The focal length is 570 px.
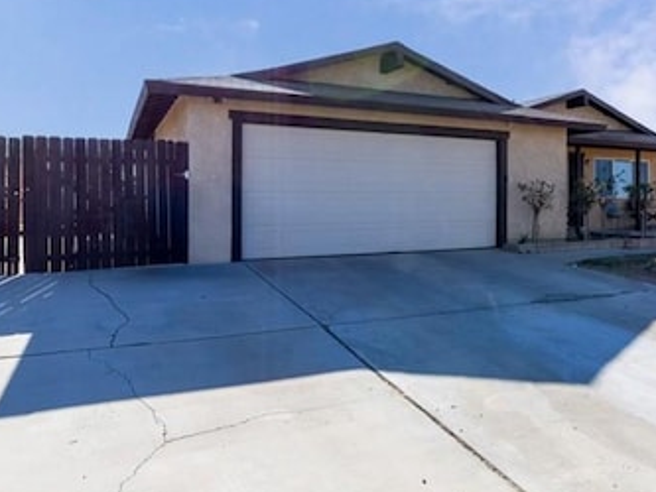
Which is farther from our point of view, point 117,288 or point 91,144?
point 91,144

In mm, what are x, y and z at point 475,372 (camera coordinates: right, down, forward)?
(1153, 970, 4288)

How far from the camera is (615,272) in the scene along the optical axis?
825 cm

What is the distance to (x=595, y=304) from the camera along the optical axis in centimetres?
636

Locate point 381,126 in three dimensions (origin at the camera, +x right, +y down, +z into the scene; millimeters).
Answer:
(1020, -2193, 10214)

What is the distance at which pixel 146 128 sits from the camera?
1369 cm

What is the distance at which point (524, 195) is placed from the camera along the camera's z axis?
11432 mm

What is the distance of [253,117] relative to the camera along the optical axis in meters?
9.51

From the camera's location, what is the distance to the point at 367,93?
10.6 metres

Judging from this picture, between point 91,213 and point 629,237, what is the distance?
11.1 meters

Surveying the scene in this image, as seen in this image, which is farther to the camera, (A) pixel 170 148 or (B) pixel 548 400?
(A) pixel 170 148

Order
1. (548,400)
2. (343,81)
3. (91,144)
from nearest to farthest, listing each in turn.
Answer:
1. (548,400)
2. (91,144)
3. (343,81)

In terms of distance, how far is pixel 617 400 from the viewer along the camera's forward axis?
3713mm

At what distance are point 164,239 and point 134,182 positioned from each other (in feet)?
3.26

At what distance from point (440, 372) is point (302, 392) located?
1.05 m

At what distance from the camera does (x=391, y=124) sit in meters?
10.3

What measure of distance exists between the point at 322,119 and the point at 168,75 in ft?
8.26

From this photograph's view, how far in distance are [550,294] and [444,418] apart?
3.98 meters

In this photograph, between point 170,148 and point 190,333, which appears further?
point 170,148

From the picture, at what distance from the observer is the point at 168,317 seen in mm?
6042

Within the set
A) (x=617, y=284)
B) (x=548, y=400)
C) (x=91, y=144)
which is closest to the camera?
(x=548, y=400)

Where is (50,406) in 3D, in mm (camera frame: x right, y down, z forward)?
(-1649, 967, 3979)

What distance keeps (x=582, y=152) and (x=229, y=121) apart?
1102 cm
